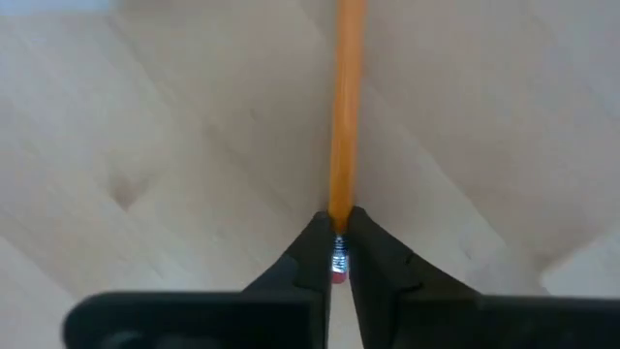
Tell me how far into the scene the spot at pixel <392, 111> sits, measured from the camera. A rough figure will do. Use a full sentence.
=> The spot at pixel <392, 111> lies at roughly 10 centimeters from the camera.
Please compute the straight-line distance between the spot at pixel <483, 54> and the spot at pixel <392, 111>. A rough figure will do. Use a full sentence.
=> The direct distance between the spot at pixel <483, 54> and the spot at pixel <392, 111> works out to 3 centimeters.
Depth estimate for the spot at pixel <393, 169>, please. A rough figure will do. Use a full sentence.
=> The spot at pixel <393, 169> is at a depth of 10 centimeters.
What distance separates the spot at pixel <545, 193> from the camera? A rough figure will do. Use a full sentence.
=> Measured from the camera, the spot at pixel <545, 193> is 10 centimeters away.
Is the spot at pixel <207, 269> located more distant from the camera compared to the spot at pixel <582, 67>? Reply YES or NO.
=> YES
